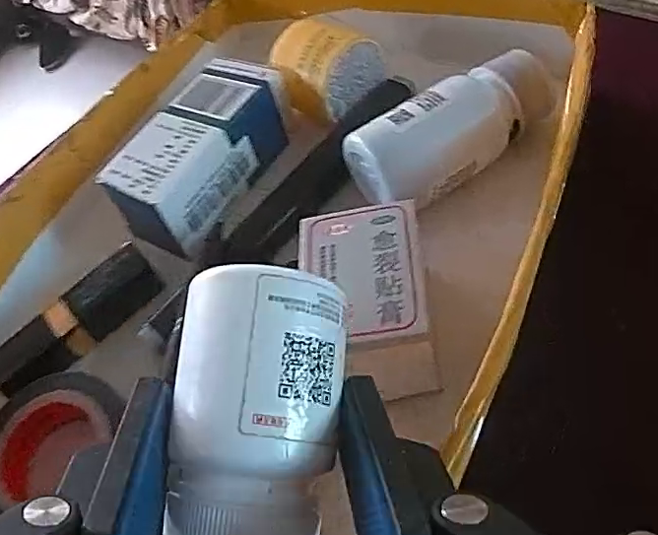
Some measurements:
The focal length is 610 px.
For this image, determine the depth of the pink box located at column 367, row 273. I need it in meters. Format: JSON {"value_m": 0.158}
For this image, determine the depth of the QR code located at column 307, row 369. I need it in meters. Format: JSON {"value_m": 0.109}
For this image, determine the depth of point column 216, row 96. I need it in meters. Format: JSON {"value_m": 0.222}
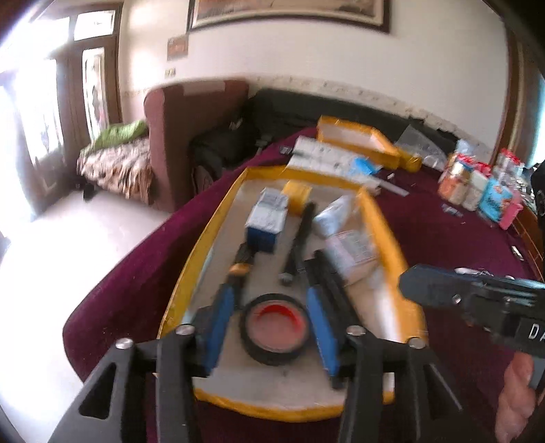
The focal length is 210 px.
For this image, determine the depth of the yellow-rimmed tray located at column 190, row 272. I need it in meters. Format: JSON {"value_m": 0.158}
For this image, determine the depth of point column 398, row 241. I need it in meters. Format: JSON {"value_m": 0.270}
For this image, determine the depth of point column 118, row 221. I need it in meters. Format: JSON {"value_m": 1.357}
